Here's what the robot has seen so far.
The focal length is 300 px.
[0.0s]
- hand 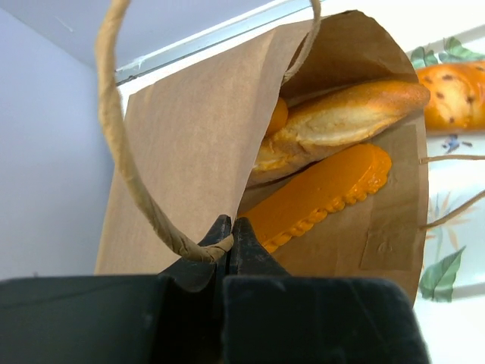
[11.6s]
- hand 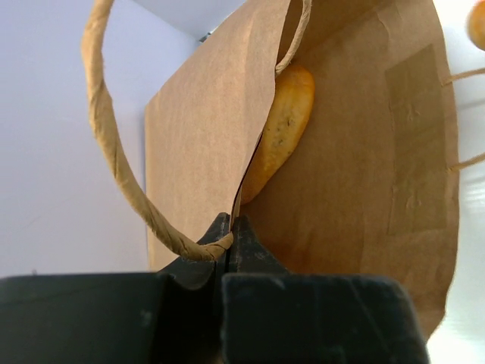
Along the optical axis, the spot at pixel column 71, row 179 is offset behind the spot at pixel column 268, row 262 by 23 centimetres.
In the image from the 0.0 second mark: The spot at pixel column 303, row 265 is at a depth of 29 centimetres.
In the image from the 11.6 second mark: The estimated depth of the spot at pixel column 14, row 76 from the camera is 29 centimetres.
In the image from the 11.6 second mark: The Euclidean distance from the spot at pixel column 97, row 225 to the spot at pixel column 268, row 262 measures 30 centimetres.
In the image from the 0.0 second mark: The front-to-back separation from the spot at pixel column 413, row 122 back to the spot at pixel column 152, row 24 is 19 centimetres.
